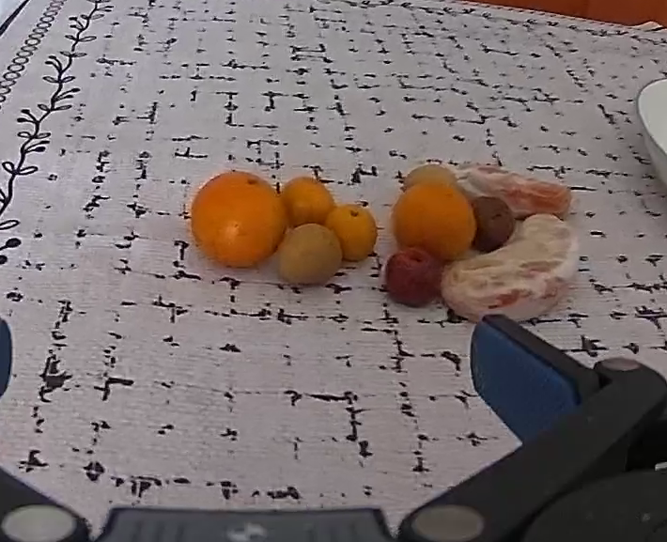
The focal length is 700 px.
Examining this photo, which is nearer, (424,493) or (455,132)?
(424,493)

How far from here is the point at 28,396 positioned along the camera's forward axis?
8.76 inches

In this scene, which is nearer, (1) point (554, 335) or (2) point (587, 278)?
(1) point (554, 335)

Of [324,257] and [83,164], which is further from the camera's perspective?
[83,164]

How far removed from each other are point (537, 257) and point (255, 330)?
0.129 metres

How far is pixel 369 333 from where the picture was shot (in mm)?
280

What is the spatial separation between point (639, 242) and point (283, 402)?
0.219 meters

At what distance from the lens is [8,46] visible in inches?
16.42

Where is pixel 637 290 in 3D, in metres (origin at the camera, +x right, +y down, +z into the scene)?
(0.150, 0.014, 0.324)

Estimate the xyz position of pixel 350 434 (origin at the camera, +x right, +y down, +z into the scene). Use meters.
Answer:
(0.007, 0.057, 0.241)

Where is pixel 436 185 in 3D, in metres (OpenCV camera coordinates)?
(0.046, -0.038, 0.311)

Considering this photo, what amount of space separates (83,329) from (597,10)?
2.906 feet

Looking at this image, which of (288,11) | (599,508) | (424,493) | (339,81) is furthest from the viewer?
(288,11)

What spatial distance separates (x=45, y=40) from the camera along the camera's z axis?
1.405ft

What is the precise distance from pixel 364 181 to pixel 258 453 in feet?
0.561

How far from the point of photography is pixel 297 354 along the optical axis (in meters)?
0.266

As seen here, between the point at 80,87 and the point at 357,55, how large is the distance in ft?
0.633

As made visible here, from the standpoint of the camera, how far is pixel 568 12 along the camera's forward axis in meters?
0.872

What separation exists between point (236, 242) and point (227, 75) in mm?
180

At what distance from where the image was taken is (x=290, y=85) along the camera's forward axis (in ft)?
1.389

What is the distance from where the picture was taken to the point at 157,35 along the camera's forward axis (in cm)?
45.9

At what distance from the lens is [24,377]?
228 mm

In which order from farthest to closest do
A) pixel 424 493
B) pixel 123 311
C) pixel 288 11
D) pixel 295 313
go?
pixel 288 11 → pixel 295 313 → pixel 123 311 → pixel 424 493
